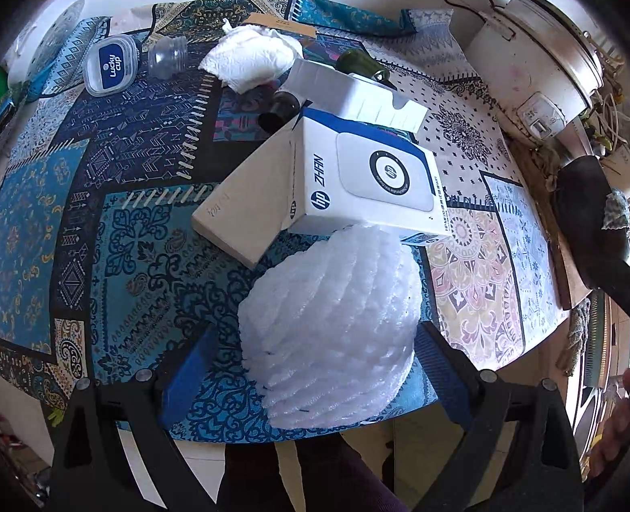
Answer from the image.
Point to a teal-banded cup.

Not visible.

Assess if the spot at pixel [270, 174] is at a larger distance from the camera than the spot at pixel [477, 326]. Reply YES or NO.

NO.

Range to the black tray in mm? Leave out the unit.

Not in this picture.

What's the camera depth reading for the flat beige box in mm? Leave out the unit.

142

